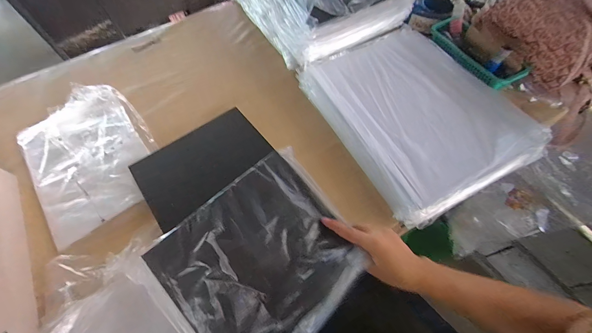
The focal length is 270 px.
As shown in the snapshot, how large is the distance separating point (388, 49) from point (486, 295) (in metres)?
0.57

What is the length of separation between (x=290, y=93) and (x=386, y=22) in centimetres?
29.4

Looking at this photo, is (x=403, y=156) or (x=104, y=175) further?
(x=104, y=175)

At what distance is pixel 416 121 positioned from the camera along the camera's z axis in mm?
560

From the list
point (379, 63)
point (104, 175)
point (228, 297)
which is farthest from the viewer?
point (379, 63)

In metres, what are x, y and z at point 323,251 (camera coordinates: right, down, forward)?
(0.041, 0.128, 0.405)

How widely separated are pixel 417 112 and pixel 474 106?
4.49 inches

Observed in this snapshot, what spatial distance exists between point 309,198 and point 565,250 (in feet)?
3.45

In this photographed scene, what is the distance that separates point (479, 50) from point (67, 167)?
98.2 centimetres

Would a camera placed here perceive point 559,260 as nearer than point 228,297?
No

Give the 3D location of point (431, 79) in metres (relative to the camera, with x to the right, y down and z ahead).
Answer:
(0.305, -0.196, 0.611)

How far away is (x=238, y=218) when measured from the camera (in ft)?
1.39

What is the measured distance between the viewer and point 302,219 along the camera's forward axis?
1.402 feet

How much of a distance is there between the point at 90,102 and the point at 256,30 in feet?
1.63

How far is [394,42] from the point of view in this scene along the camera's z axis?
0.69 m

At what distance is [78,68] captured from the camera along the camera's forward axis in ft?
2.55

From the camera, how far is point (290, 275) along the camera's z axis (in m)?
0.40

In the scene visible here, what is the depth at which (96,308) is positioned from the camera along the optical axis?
0.44 metres

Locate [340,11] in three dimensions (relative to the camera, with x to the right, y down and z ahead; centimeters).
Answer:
(9.8, -34.1, 59.7)

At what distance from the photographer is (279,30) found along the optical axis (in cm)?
65.7

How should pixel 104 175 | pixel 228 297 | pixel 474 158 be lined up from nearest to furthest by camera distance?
1. pixel 228 297
2. pixel 474 158
3. pixel 104 175

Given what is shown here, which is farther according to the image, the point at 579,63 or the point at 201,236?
the point at 579,63

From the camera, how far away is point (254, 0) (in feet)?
2.45
